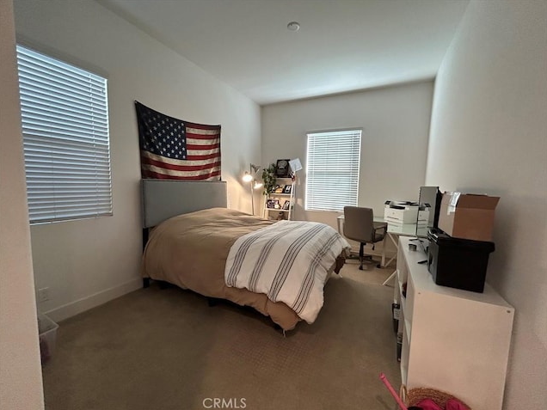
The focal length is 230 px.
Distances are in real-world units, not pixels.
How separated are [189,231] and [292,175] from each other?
257cm

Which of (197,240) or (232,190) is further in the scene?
(232,190)

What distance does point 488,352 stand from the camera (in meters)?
1.01

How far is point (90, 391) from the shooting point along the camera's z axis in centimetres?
136

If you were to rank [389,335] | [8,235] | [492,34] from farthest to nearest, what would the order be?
1. [389,335]
2. [492,34]
3. [8,235]

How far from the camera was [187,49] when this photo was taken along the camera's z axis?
2793 millimetres

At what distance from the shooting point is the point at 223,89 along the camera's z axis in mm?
3725

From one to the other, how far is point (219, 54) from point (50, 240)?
8.85 ft

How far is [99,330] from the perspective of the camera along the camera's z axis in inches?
74.9

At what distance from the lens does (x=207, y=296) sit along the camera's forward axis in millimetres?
2203

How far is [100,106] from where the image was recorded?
7.23ft

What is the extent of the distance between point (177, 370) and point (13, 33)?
1799mm

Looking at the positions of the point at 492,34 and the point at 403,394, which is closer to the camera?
the point at 403,394

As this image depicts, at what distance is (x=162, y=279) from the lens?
8.14 feet

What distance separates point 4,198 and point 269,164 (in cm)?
440

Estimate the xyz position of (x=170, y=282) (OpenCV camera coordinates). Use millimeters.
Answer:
(-1087, 819, 2402)

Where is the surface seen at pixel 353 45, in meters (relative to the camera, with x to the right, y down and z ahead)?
(0.92, -1.84, 2.60)

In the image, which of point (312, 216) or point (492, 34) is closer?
point (492, 34)

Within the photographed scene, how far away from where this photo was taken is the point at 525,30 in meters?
1.05

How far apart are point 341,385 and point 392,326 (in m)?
0.87

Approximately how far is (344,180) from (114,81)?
3.61 meters

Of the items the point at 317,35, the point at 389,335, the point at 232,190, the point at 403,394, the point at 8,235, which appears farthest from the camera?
the point at 232,190

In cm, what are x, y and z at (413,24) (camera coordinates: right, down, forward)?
(140, -181, 227)
